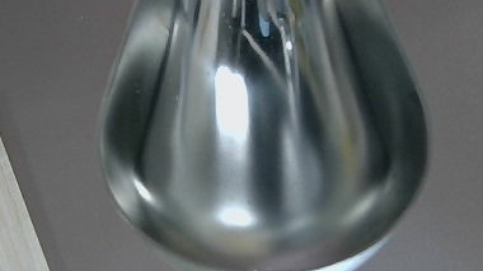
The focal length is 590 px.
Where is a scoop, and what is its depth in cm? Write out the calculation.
Position in the image: (265, 143)
Opposite edges: (120, 210), (409, 203)
Size in the image = √((409 − 120)² + (210 − 203)²) = 289 px
Real size ≈ 7.4 cm
Distance = focal length × real size / size in the image = 590 × 7.4 / 289 = 15.1 cm
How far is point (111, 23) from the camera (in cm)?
36.9
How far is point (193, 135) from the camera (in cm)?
14.8
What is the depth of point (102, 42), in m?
0.371
